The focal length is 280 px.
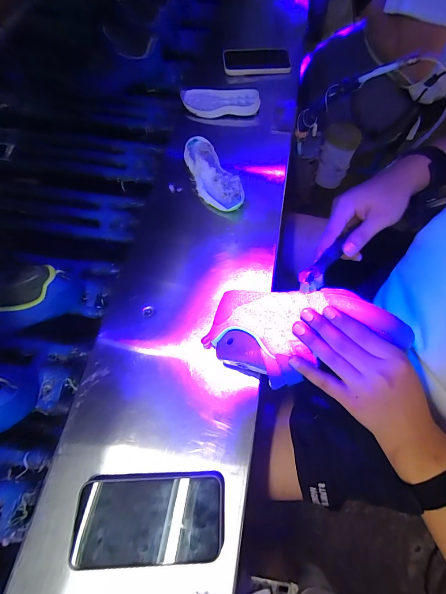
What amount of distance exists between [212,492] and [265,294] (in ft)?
0.780

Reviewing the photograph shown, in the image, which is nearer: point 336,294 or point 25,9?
point 336,294

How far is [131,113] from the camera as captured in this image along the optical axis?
0.654 m

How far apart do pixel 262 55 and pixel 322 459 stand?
86.8 cm

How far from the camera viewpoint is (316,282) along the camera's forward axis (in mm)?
310

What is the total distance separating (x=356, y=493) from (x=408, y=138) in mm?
866

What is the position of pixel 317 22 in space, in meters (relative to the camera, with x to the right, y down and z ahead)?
(0.314, -0.904, 0.793)

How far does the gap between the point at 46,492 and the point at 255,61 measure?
88.7 centimetres

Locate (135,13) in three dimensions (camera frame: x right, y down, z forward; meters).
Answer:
(-0.207, -0.708, 0.659)

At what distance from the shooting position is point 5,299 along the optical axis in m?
0.432

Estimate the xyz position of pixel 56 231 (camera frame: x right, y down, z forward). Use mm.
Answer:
(-299, -133, 559)

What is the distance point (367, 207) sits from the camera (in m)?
0.315

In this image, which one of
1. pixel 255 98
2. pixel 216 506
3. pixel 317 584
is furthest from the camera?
pixel 255 98

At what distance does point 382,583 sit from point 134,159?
137.8 centimetres

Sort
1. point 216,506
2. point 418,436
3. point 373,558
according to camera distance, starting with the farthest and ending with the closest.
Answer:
point 373,558
point 216,506
point 418,436

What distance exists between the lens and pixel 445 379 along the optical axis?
28.3cm

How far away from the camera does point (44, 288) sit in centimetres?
43.0

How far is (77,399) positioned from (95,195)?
0.375 meters

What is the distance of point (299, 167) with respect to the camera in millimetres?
608

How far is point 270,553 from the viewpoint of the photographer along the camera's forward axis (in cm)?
89.2

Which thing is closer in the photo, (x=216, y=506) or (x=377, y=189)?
(x=377, y=189)

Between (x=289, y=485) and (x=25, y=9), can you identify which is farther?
(x=25, y=9)

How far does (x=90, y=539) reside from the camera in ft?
1.173
